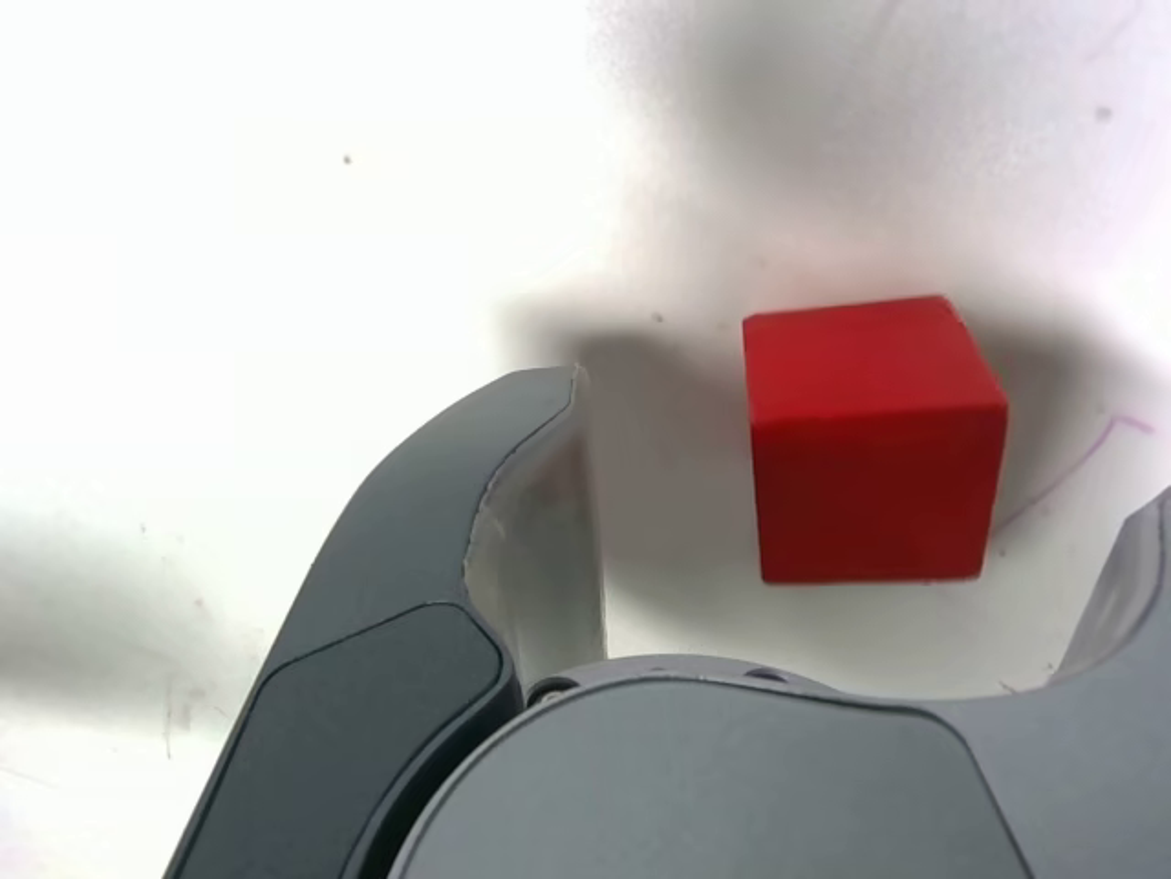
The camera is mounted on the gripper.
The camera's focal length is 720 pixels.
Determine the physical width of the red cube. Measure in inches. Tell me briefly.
Close to 1.6 inches.
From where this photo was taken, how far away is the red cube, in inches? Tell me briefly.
Somewhere near 4.6 inches.
